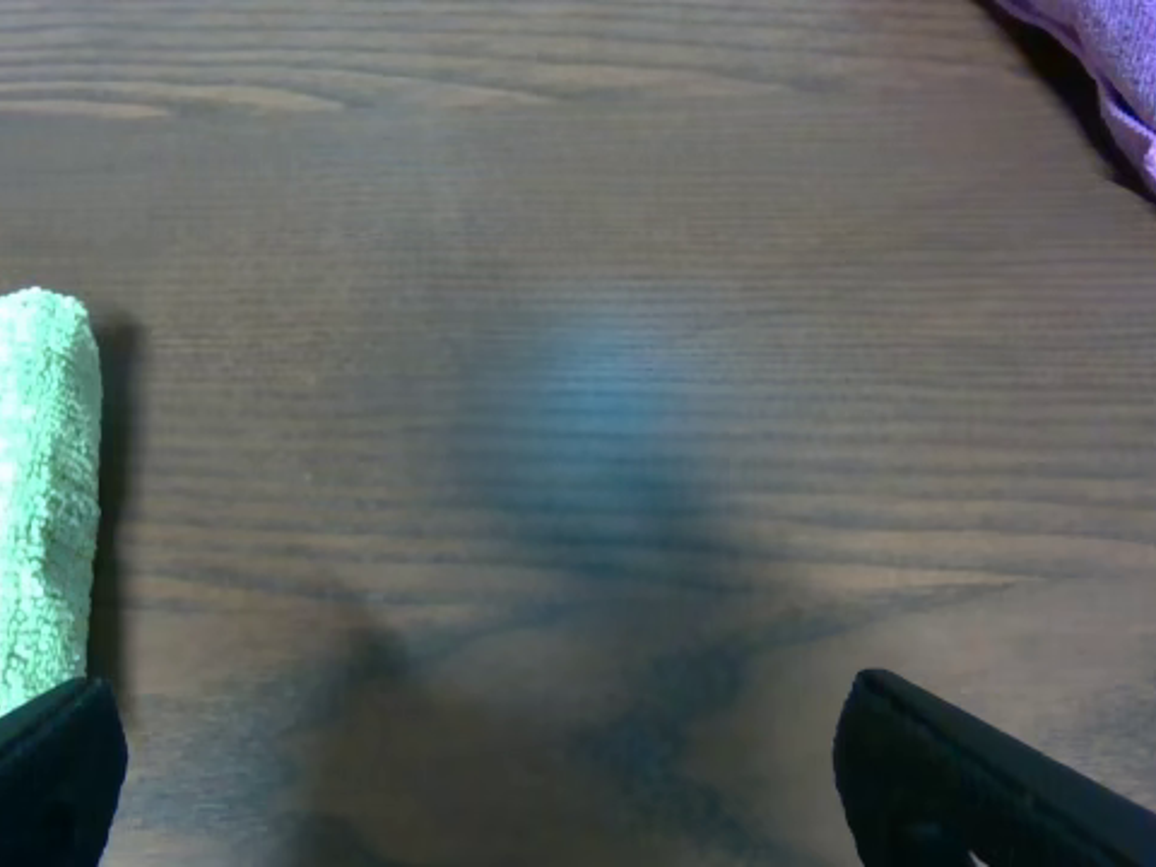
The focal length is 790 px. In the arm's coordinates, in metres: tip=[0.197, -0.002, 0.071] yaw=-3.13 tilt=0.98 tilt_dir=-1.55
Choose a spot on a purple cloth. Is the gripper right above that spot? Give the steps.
Purple cloth: pixel (1147, 44)
Spot straight below the gripper: (463, 788)
Offset right in the image: about 0.204 m
Offset up in the image: about 0.206 m
Image right, in the arm's axes = (cos(yaw), sin(yaw)) = (cos(-3.13), sin(-3.13)) = (-1.000, -0.012)
Image up, in the arm's axes = (-sin(yaw), cos(yaw)) = (0.012, -1.000)
Move = offset right * image right + offset up * image up = 0.204 * (-1.000, -0.012) + 0.206 * (0.012, -1.000) = (-0.202, -0.208) m
Goal = tip + move = (0.197, -0.002) + (-0.202, -0.208) = (-0.005, -0.210) m
Distance to move = sqrt((-0.202)^2 + (-0.208)^2) = 0.290 m
Lined up (within 0.02 m)? 0.290 >= 0.02, so no
